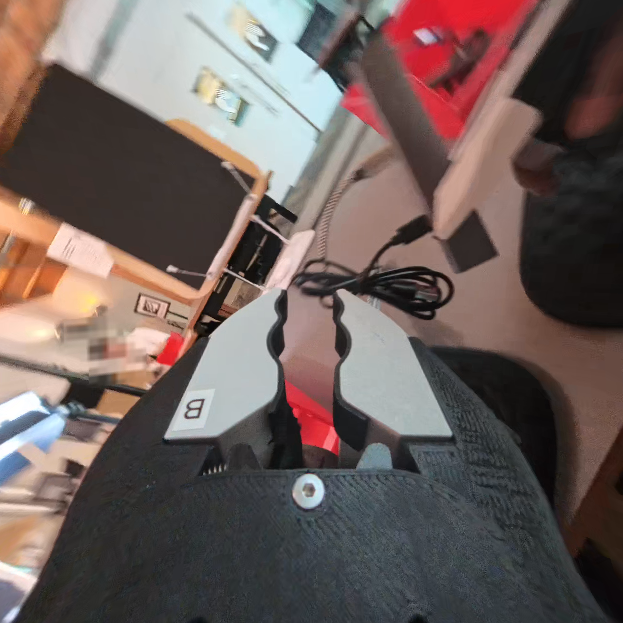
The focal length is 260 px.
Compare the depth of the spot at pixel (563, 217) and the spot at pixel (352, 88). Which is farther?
the spot at pixel (352, 88)

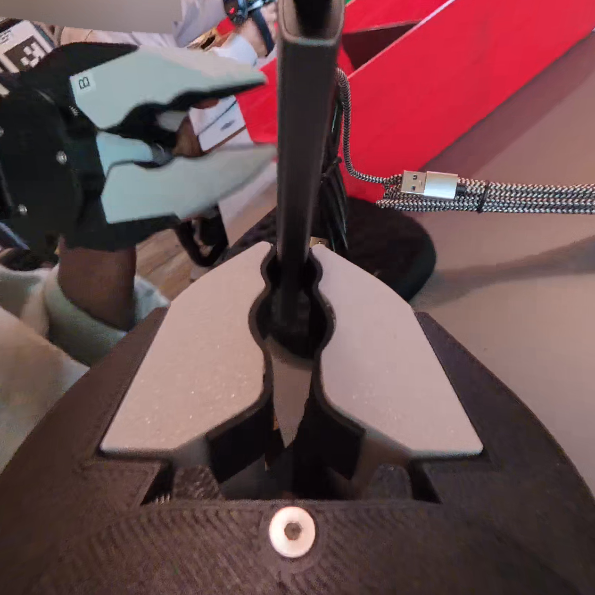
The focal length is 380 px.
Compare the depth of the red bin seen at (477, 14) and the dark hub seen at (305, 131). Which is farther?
the red bin

